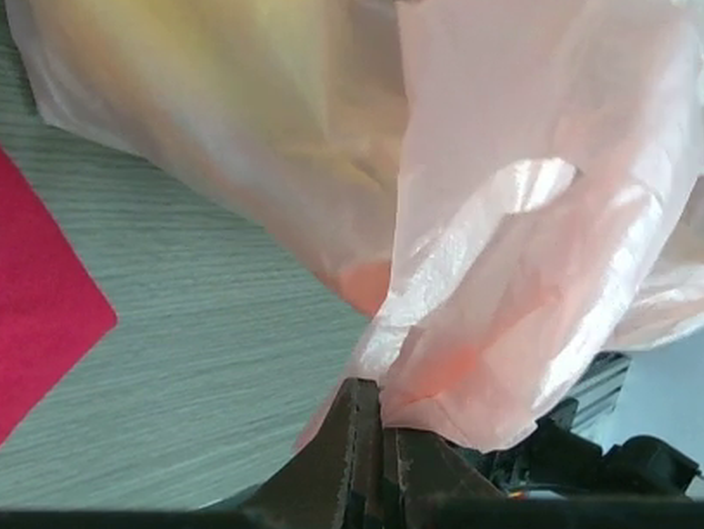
Input: Find the distance between the surface at (298, 348) and the camera.
Output: 339 millimetres
Input: Estimate how far from the lens the surface at (108, 194) is.
Output: 235 millimetres
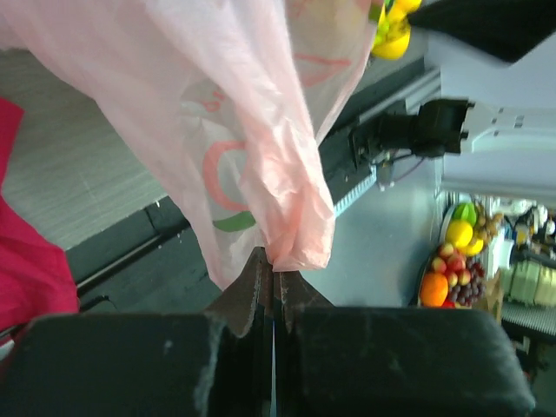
Input: Find the distance between the surface at (506, 22) and the camera.
Output: 209 millimetres
Input: Estimate how far from the lens the surface at (364, 120) is.
Output: 576 millimetres
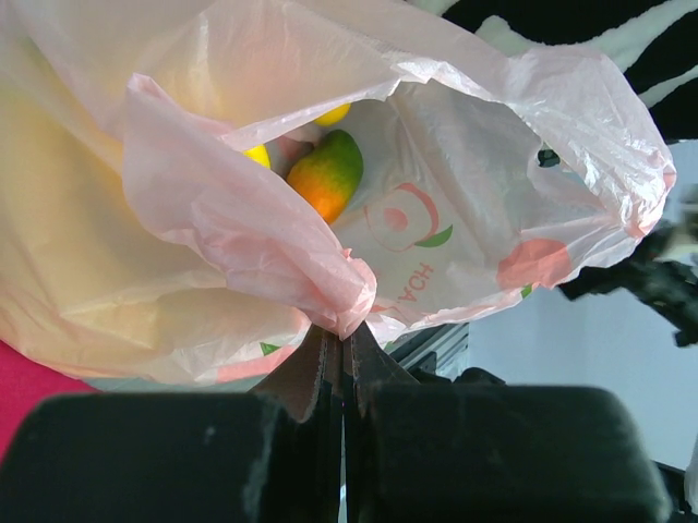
Input: Find the distance between the surface at (672, 55) and the camera.
Output: 368 millimetres
Input: Estimate how far from the lens the surface at (662, 365) is.
Output: 788 millimetres
